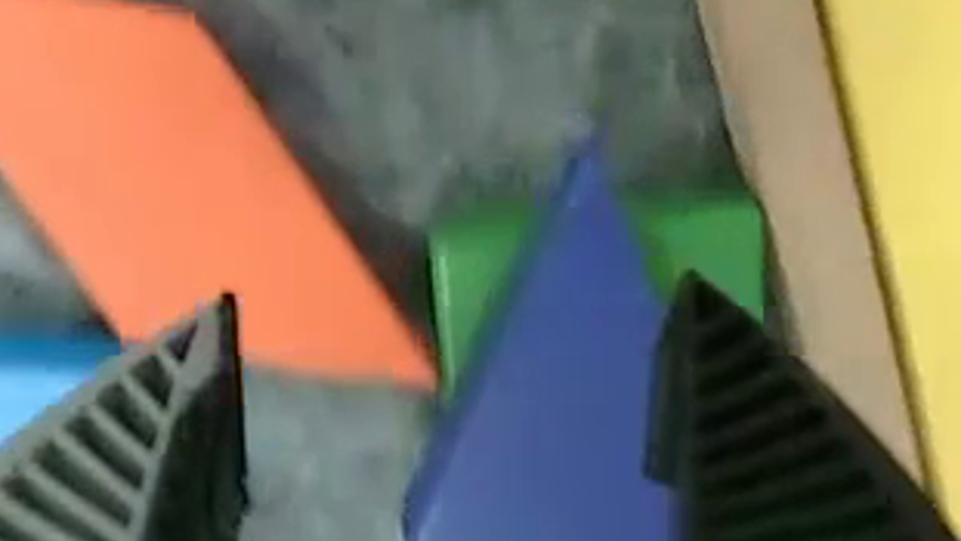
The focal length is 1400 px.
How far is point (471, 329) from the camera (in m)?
0.15
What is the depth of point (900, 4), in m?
0.14
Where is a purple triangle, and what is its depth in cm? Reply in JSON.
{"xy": [533, 489], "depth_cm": 15.2}
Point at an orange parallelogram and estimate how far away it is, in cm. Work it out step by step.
Position in the image: (106, 109)
Edges: (52, 242), (251, 96)
Span in the image = sqrt((251 - 52)^2 + (242 - 96)^2) = 247 px
Actual span ≈ 2.7 cm
Depth = focal length * actual span / span in the image = 1400 * 2.7 / 247 = 15.3 cm
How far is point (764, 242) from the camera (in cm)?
15.4
